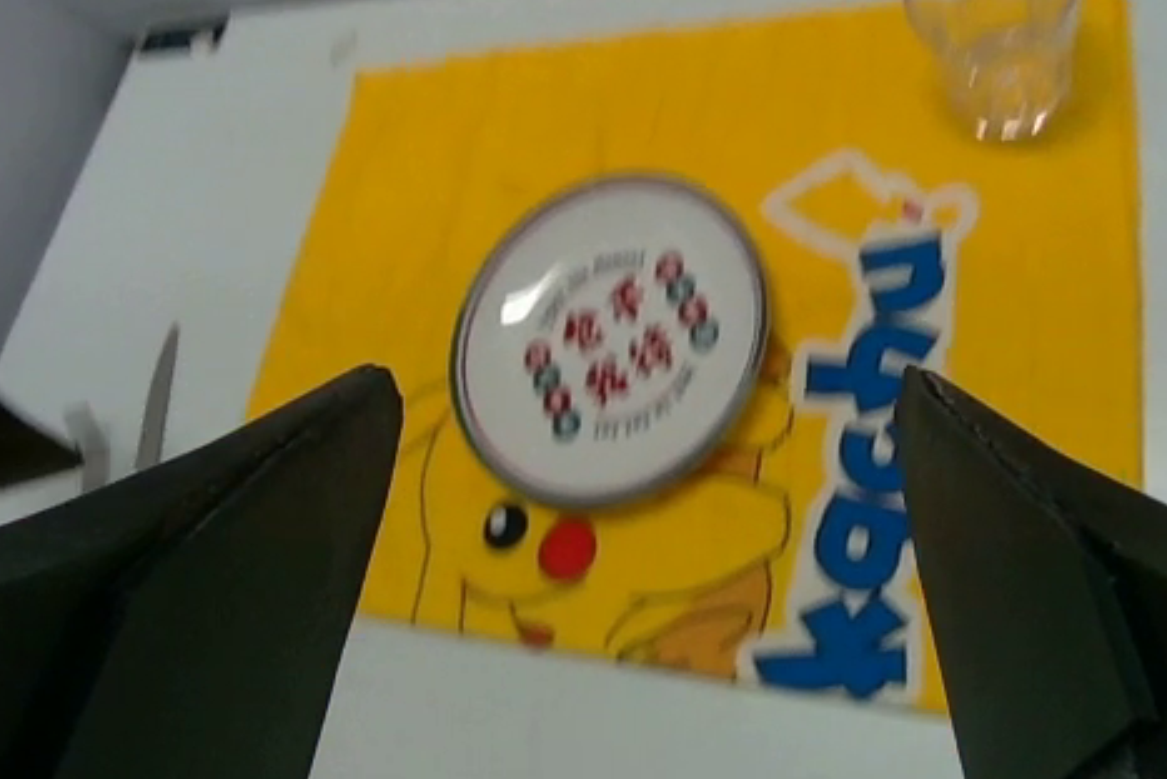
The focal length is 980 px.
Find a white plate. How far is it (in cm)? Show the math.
Position in the image: (612, 331)
Edge pixels: (507, 479), (716, 200)
Apparent size = sqrt((716 - 507)^2 + (479 - 200)^2) = 349 px
Real size: about 19.7 cm
Depth = focal length * real size / apparent size = 980 * 19.7 / 349 = 55.3 cm
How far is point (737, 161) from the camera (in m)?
0.589
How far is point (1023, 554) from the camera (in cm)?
9.6
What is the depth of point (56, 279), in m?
0.814
